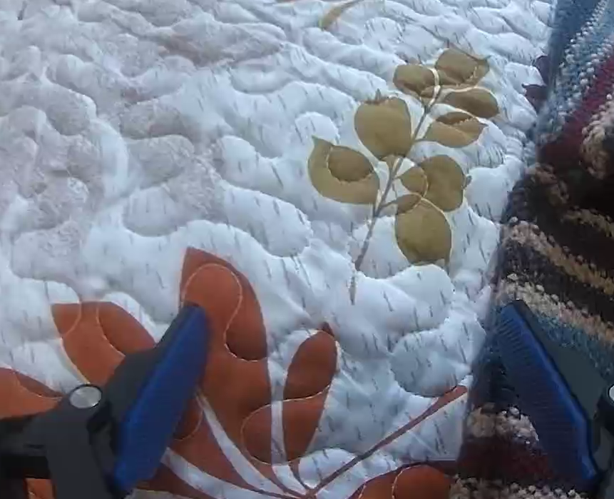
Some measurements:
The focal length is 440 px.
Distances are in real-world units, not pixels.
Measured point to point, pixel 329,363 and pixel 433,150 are 3.1 in apart.
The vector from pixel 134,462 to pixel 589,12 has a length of 9.3 in.
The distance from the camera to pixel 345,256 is 5.1 in.
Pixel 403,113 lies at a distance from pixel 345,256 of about 2.3 in.
